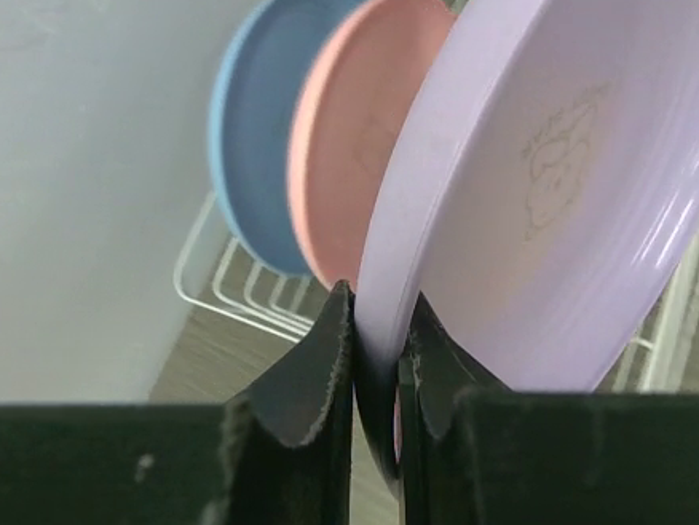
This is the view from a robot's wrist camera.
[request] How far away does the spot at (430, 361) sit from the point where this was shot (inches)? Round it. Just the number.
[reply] 4
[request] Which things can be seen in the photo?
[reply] A lilac plate, a pink plate, a blue plate, a white wire rack and dark gripper jaws.
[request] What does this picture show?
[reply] A gripper with dark jaws is closed around the edge of a lilac plate, with a pink plate and a blue plate standing in a white wire rack behind it.
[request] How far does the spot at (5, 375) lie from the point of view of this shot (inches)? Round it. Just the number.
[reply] 18
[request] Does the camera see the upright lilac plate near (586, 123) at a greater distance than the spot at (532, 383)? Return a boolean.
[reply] False
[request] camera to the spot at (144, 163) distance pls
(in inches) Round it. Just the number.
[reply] 20
